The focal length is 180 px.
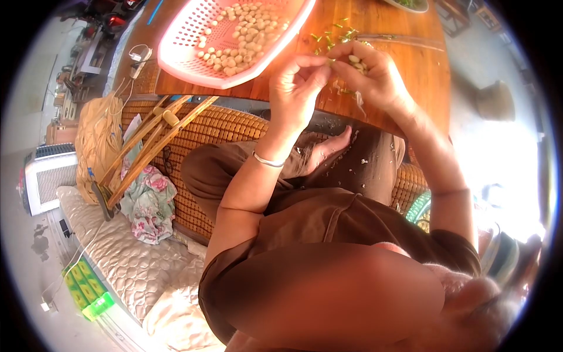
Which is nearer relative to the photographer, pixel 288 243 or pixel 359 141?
pixel 288 243

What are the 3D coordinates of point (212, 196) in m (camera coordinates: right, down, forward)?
(-0.158, 0.038, 0.435)

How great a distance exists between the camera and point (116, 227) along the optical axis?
2.014 feet

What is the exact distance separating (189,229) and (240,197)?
1.565 feet

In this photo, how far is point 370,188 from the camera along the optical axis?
0.415 metres

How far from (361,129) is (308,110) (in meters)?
0.326

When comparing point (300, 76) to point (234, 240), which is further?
point (234, 240)

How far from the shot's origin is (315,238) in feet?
0.835

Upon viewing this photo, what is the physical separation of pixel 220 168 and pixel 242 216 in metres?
0.144

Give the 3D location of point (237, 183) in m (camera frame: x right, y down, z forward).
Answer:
(-0.070, 0.003, 0.338)

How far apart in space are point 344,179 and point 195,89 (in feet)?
1.375

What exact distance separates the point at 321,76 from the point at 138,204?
0.816m

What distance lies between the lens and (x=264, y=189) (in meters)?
0.341

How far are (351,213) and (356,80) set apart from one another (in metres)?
0.212

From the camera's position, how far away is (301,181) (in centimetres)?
53.4

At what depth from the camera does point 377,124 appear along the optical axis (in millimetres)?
263

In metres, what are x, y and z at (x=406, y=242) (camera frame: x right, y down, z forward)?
(0.200, 0.092, 0.208)

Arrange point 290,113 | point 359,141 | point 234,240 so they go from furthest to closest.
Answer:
point 359,141 → point 234,240 → point 290,113

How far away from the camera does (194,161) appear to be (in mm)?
405

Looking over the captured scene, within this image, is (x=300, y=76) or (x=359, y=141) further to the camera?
(x=359, y=141)

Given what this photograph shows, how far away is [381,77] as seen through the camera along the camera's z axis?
0.535 ft

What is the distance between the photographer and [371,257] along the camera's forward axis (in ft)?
0.680

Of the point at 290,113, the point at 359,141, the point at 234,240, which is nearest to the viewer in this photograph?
the point at 290,113
